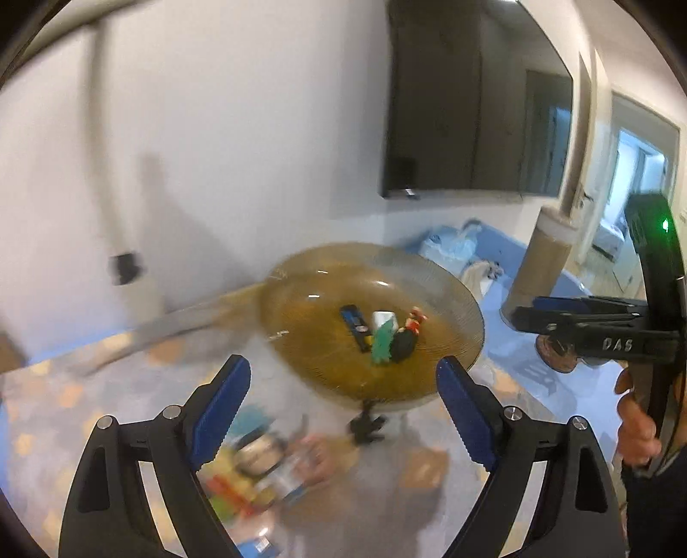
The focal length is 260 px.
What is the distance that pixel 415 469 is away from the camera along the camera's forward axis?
0.202m

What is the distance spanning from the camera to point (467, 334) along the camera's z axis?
296 mm

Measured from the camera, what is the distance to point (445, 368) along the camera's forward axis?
10.0 centimetres

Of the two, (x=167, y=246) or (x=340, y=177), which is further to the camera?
(x=340, y=177)

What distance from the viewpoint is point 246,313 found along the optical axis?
1.159 ft

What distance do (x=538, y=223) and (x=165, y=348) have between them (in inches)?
21.22

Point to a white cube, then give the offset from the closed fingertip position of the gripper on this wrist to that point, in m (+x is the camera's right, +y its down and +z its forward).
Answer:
(384, 319), offset (0.056, 0.008, 0.208)

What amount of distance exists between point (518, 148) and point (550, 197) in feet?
1.403

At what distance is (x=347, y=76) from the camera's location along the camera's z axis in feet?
1.001

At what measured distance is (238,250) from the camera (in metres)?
0.378

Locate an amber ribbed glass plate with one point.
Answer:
(300, 300)

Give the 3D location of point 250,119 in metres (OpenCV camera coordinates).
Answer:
(-0.119, -0.219, 0.283)

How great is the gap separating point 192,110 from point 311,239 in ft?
0.926

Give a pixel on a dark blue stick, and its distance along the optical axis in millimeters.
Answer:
(354, 323), 353 millimeters

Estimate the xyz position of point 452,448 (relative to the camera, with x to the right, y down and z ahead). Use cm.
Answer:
(11.5, 16.7, 21.8)

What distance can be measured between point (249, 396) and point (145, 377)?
0.442 feet

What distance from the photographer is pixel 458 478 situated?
18.9 centimetres

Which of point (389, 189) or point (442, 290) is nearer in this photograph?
point (389, 189)

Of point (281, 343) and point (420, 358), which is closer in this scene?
point (281, 343)

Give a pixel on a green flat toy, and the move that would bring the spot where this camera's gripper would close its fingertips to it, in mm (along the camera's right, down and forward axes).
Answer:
[381,343], offset (49, 33, 175)

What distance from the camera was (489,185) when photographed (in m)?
0.450
